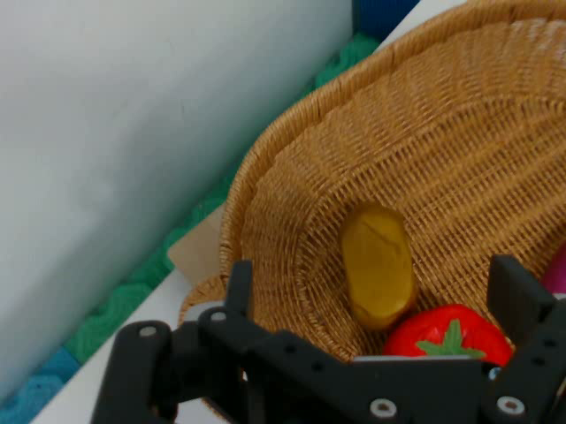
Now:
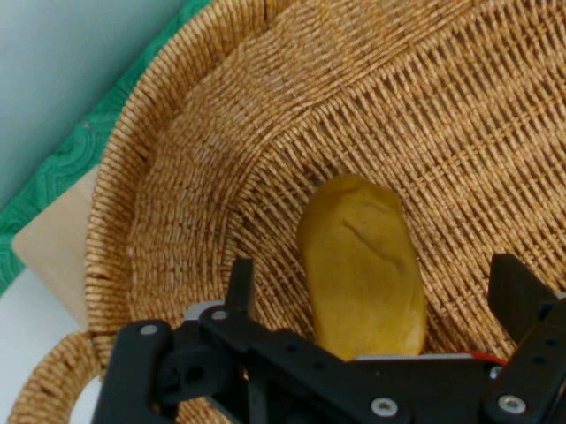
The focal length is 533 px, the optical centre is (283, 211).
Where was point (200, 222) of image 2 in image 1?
[280, 236]
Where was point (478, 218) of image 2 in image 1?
[459, 235]
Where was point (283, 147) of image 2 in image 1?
[332, 193]
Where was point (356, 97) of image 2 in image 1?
[378, 162]
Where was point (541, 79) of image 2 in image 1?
[498, 149]
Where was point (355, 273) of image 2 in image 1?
[371, 252]
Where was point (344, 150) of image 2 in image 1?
[371, 194]
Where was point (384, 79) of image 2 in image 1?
[395, 151]
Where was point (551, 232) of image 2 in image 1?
[510, 244]
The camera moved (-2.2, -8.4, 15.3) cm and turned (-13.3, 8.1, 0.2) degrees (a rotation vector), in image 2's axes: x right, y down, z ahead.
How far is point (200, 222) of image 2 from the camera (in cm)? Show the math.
In image 1: (280, 236)
Lens distortion: small
Without the rotation = (280, 236) rotated by (13.3, -8.1, -0.2) degrees = (203, 111)
Parallax in y = 111 - 222 = -111 px
Pixels from centre = 111 - 211 = -100 px
Depth = (focal length * move down - pixels from centre * move ahead) / parallax = (533 * (-8.4) - (-100) * 15.3) / (-111) = (-4477.2 - (-1530)) / (-111) = -2947.2 / (-111) = 26.6 cm
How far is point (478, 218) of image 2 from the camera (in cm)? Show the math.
In image 1: (459, 235)
Lens distortion: small
Without the rotation = (459, 235) rotated by (13.3, -8.1, -0.2) degrees = (380, 111)
Parallax in y = 111 - 218 = -107 px
Pixels from centre = 111 - 211 = -100 px
Depth = (focal length * move down - pixels from centre * move ahead) / parallax = (533 * (-8.4) - (-100) * 15.3) / (-107) = (-4477.2 - (-1530)) / (-107) = -2947.2 / (-107) = 27.5 cm
